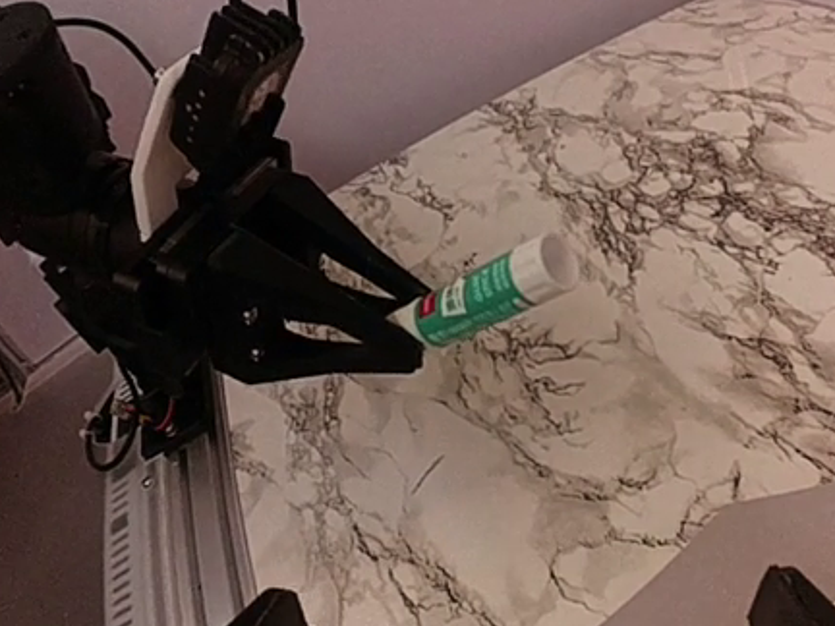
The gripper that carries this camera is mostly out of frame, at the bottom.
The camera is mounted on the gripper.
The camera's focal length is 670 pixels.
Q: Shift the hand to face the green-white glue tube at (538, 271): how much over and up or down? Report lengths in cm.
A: 0.7 right and 0.6 up
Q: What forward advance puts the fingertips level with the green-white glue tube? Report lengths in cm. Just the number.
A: 11.7
